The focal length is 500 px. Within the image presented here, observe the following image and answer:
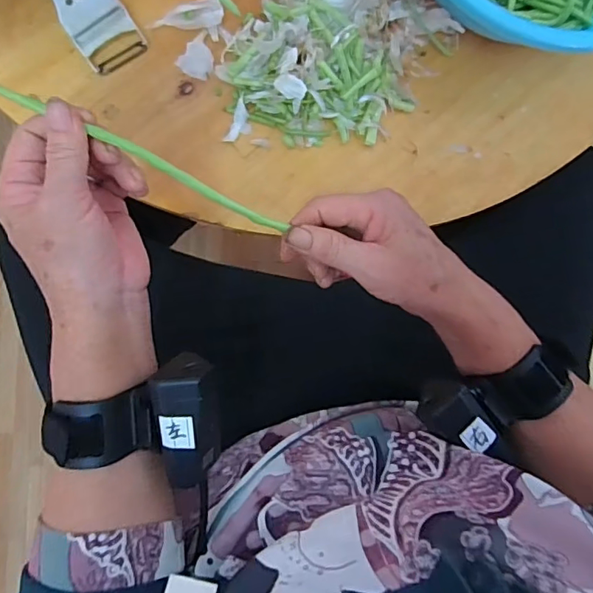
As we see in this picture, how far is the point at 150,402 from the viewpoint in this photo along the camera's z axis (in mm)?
289

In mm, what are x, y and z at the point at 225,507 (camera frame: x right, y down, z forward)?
(-46, 134, 355)

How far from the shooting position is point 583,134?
1.558 feet

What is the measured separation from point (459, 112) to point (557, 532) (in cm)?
36.1

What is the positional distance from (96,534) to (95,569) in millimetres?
17

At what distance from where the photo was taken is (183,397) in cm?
28.2

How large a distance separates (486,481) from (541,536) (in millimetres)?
48

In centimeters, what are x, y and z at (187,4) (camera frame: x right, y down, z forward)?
(-10.1, -27.4, 43.0)

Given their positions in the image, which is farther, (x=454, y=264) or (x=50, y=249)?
(x=454, y=264)

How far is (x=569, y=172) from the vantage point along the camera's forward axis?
48.4 cm

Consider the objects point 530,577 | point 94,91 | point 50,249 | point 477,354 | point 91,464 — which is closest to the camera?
point 530,577

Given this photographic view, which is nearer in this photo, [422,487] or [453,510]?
[453,510]

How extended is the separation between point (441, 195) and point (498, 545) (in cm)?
31.3

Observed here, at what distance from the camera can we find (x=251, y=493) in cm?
35.1

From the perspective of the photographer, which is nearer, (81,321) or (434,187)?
(81,321)

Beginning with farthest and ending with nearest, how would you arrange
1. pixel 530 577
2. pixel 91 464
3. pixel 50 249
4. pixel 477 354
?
pixel 477 354 → pixel 91 464 → pixel 50 249 → pixel 530 577

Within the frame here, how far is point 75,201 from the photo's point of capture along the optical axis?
25.7cm

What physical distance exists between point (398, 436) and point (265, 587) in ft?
0.386

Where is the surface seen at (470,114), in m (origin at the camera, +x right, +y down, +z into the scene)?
(0.172, -0.182, 0.466)

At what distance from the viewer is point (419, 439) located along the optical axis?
0.340m

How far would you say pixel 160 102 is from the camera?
17.53 inches

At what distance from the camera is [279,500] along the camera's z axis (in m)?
0.328

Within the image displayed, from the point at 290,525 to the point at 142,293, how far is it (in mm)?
167
